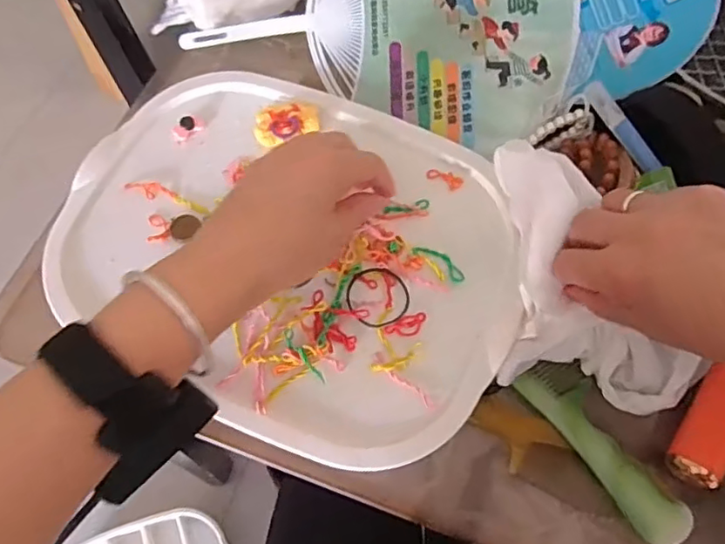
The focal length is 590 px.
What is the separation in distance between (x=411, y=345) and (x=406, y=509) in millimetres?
99

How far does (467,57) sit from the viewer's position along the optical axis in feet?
1.44

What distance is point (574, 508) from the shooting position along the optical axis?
355 millimetres

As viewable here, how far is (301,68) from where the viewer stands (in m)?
0.50

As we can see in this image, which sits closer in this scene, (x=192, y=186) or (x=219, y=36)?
(x=192, y=186)

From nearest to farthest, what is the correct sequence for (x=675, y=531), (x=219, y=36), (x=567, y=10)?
(x=675, y=531), (x=567, y=10), (x=219, y=36)

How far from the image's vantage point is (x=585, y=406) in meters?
0.38

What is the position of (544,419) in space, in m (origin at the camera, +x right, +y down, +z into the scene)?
(0.116, 0.094, 0.372)

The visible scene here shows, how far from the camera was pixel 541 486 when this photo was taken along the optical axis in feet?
1.18

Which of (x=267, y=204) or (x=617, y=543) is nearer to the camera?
(x=267, y=204)

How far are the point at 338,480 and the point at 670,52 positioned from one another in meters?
0.35

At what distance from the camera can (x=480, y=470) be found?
36.3 centimetres

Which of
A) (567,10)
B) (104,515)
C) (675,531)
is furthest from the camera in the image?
(104,515)

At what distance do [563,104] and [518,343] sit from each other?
0.18 meters

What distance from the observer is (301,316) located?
0.38 meters

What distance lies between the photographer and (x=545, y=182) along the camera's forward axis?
35.9cm

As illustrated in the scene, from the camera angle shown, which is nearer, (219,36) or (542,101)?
(542,101)

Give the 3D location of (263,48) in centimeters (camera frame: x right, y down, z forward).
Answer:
(-8.6, -19.5, 51.0)

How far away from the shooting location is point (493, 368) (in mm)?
365

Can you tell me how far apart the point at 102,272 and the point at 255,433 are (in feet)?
0.50

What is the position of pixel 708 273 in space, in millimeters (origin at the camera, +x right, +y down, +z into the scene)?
(166, 1, 281)

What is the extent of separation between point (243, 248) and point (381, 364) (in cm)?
13.0

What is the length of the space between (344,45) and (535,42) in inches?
5.72
